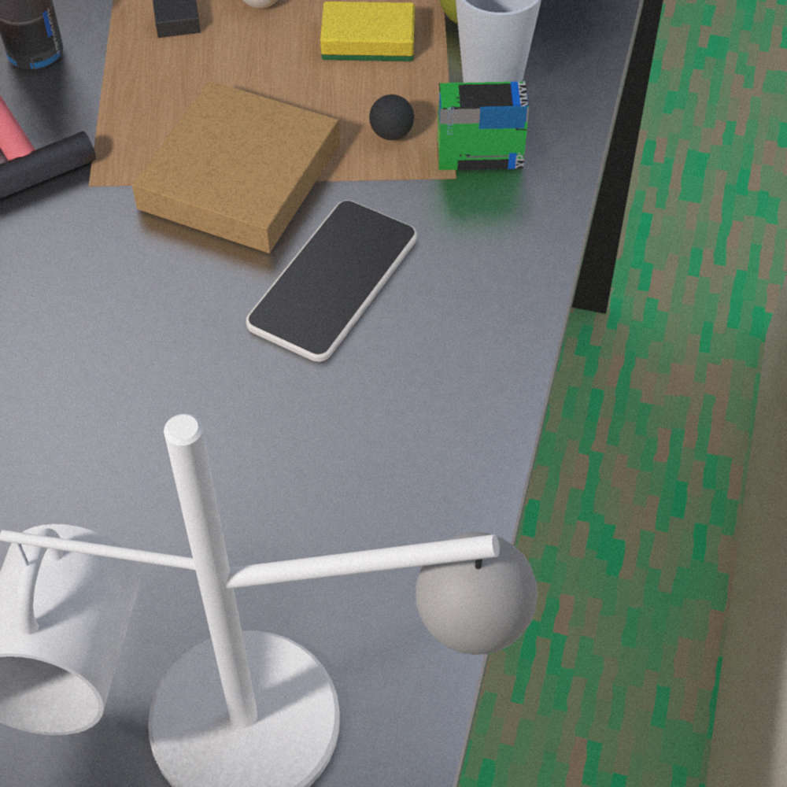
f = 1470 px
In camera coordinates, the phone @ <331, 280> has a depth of 1.20 m.
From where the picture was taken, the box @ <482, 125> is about 1.24 m away.
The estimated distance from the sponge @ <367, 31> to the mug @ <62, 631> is 0.71 m.
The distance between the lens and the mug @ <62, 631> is 0.84 m.
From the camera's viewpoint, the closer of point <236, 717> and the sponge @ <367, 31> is point <236, 717>.
